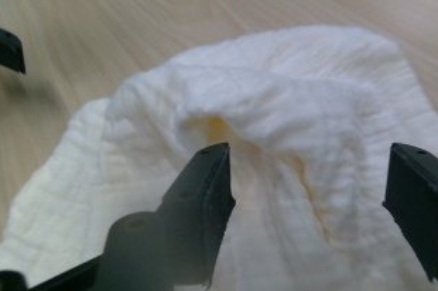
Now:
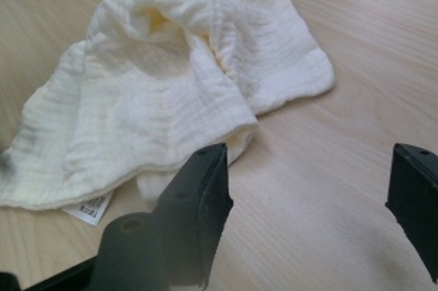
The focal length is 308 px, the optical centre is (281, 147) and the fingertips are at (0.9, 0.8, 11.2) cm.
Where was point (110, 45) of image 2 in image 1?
[140, 141]
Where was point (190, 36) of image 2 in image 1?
[272, 160]
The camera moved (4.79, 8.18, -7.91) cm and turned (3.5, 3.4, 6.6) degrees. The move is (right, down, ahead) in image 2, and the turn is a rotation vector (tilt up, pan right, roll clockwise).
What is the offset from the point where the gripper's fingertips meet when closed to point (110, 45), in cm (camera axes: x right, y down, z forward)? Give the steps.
In image 1: (140, 141)
Lens distortion: small
Without the rotation = (140, 141) rotated by (-3.5, -3.4, -6.6) degrees = (118, 178)
Disparity in y = 178 − 45 = 133 px
Pixels from centre = 178 − 147 = 31 px
Depth = (focal length × move down − pixels from centre × move ahead) / disparity = (308 × 8.18 − 31 × (-7.91)) / 133 = (2519.44 − (-245.21)) / 133 = 2764.65 / 133 = 20.8 cm
Right of the camera = (x − centre x) × depth / focal length = (110 − 281) × 20.8 / 308 = -11.5 cm
Down from the camera = (y − centre y) × depth / focal length = (45 − 147) × 20.8 / 308 = -6.9 cm
Offset = (right, down, depth) − fingertips = (-11.5, -6.9, 20.8) − (0.9, 0.8, 11.2) = (-12.4, -7.7, 9.6) cm
Is that point where the fingertips would close? no
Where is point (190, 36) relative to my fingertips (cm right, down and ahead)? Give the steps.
In image 1: (272, 160)
Lens distortion: small
Without the rotation = (272, 160) rotated by (-3.5, -3.4, -6.6) degrees = (256, 181)
Disparity in y = 181 − 36 = 145 px
Pixels from centre = 181 − 147 = 34 px
Depth = (focal length × move down − pixels from centre × move ahead) / disparity = (308 × 8.18 − 34 × (-7.91)) / 145 = (2519.44 − (-268.94)) / 145 = 2788.38 / 145 = 19.2 cm
Right of the camera = (x − centre x) × depth / focal length = (190 − 281) × 19.2 / 308 = -5.7 cm
Down from the camera = (y − centre y) × depth / focal length = (36 − 147) × 19.2 / 308 = -6.9 cm
Offset = (right, down, depth) − fingertips = (-5.7, -6.9, 19.2) − (0.9, 0.8, 11.2) = (-6.6, -7.7, 8.0) cm
Is that point where the fingertips would close? no
